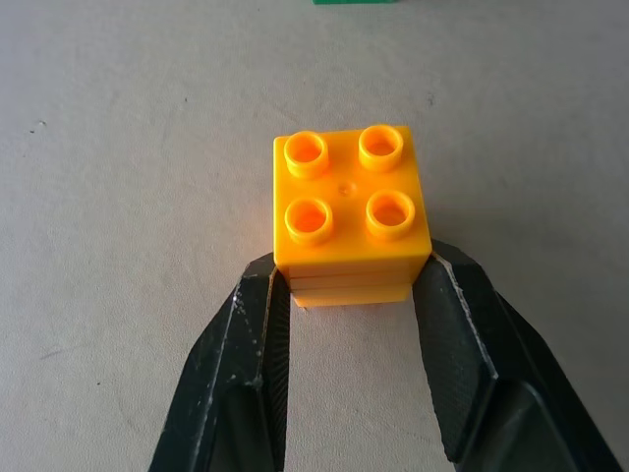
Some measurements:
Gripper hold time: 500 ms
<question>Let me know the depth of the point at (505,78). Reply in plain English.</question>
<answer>From the lens, the point at (505,78) is about 13.2 cm away.</answer>
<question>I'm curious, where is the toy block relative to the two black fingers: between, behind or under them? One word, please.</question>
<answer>Between</answer>
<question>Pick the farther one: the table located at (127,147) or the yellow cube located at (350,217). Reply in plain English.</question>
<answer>Comparing the table located at (127,147) with the yellow cube located at (350,217), the object at greater depth is the table.</answer>
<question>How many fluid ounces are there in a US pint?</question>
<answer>There are 16 US fluid ounces in a US pint.</answer>
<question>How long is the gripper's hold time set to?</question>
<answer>The gripper's hold time is set to 500 ms.</answer>
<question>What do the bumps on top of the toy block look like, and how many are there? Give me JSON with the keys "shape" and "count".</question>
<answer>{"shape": "round with hollow centres", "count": 4}</answer>
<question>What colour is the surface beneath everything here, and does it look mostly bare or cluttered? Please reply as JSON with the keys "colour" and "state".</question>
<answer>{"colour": "grey", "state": "mostly bare"}</answer>
